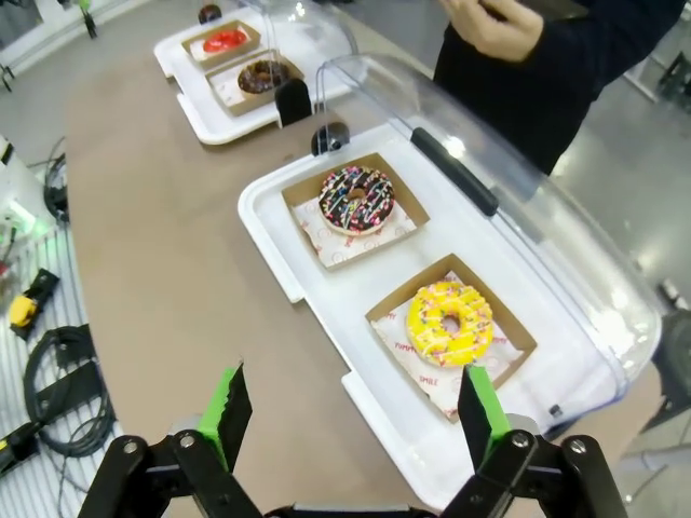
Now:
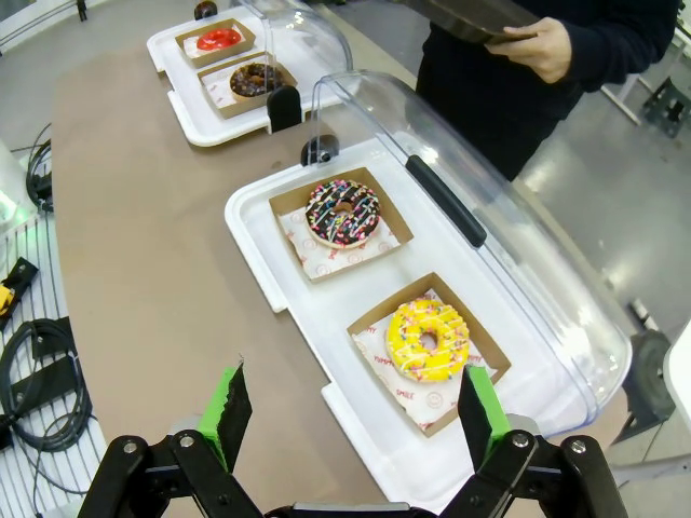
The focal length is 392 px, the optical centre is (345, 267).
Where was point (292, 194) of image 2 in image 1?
[304, 184]
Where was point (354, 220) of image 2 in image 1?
[368, 205]
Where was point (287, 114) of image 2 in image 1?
[297, 108]
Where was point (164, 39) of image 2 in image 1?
[171, 45]
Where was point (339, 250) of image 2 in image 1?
[355, 238]
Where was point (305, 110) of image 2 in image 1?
[314, 102]
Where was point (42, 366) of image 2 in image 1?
[67, 373]
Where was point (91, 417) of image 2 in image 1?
[115, 420]
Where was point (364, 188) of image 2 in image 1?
[376, 173]
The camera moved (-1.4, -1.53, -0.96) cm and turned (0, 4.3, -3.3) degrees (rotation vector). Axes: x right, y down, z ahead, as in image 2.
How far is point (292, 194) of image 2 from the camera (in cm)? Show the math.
In image 1: (304, 184)
Lens distortion: small
Without the rotation = (304, 184) rotated by (0, -4.3, 3.3) degrees = (279, 180)
Disparity in y = 180 - 194 = -14 px
Pixels from centre = 180 - 267 = -87 px
Depth = (focal length * move down - pixels from centre * move ahead) / disparity = (392 * (-1.53) - (-87) * (-0.96)) / (-14) = (-599.76 - 83.52) / (-14) = -683.28 / (-14) = 48.8 cm
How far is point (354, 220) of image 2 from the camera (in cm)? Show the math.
In image 1: (368, 205)
Lens distortion: small
Without the rotation = (368, 205) rotated by (0, -4.3, 3.3) degrees = (342, 206)
Disparity in y = 206 - 220 = -14 px
Pixels from centre = 206 - 267 = -61 px
Depth = (focal length * move down - pixels from centre * move ahead) / disparity = (392 * (-1.53) - (-61) * (-0.96)) / (-14) = (-599.76 - 58.56) / (-14) = -658.32 / (-14) = 47.0 cm
